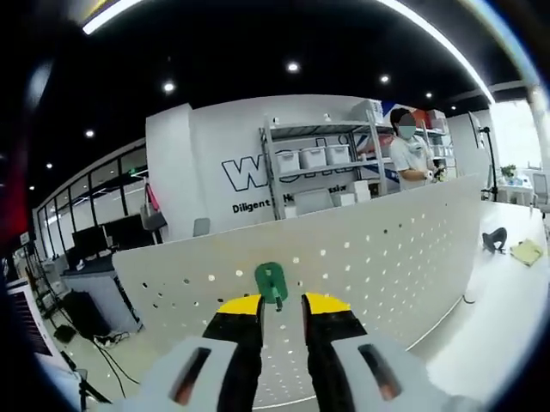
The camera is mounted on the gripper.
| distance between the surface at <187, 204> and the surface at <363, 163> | 7.8 feet |
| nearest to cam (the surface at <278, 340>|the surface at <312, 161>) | the surface at <278, 340> |
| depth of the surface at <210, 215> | 8.1 feet |
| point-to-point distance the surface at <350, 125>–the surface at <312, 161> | 3.0 feet |
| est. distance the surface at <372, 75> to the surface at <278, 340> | 12.1 feet |
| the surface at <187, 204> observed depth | 7.0 feet |
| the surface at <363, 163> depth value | 7.2 feet |
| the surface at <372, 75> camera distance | 7.4 feet |
